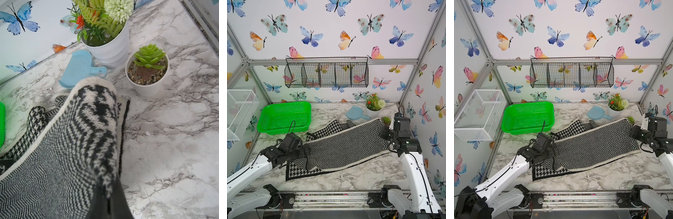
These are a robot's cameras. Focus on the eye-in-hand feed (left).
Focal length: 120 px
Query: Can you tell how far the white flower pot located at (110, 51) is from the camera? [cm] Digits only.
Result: 31.2
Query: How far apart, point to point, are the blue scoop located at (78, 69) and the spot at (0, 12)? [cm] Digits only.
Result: 29.5
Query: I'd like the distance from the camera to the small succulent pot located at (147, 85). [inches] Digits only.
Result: 10.1
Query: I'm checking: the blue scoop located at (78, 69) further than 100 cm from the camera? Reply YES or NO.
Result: NO
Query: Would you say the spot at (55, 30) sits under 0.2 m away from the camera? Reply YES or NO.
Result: NO
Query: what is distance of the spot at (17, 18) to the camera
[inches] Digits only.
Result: 16.0
